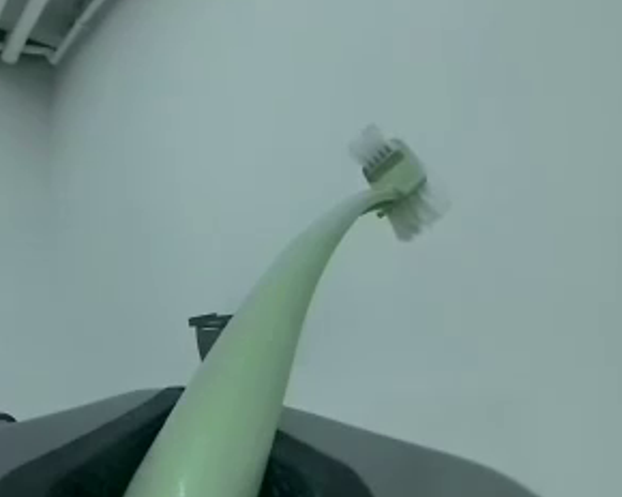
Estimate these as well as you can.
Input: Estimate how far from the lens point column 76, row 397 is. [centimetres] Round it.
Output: 108
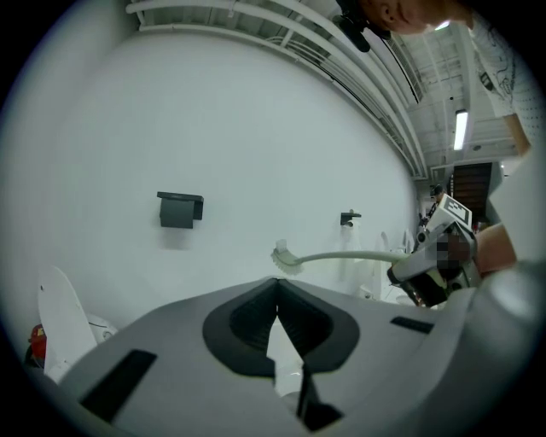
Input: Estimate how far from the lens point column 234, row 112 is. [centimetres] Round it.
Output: 59
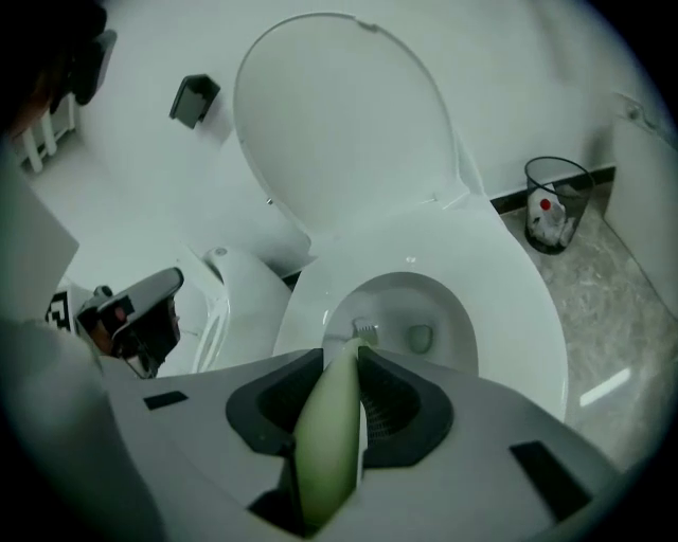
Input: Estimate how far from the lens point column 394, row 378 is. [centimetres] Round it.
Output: 7
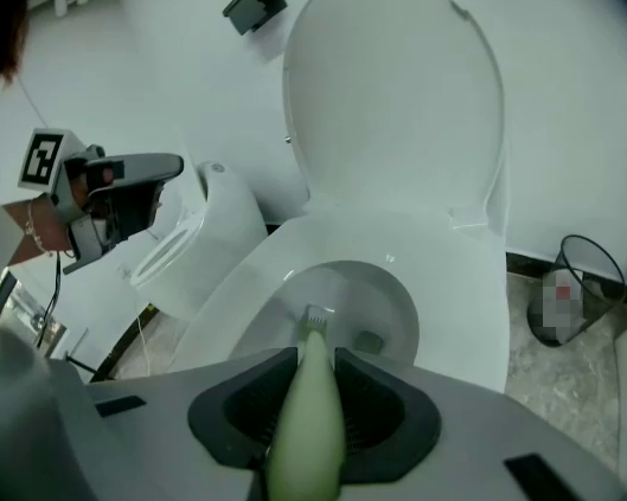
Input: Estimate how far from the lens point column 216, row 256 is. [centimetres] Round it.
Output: 63
